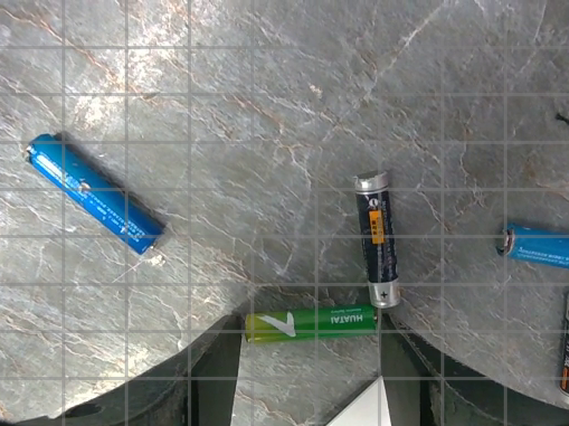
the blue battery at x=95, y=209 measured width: 10 mm
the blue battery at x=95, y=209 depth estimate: 127 mm
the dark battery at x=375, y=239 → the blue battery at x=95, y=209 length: 83 mm
